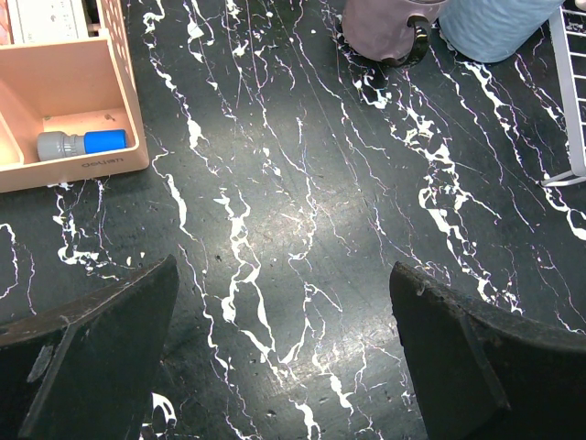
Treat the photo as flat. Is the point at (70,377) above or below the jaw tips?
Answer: Below.
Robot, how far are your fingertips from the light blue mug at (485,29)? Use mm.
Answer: 368 mm.
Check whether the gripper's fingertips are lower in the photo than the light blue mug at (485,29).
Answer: Yes.
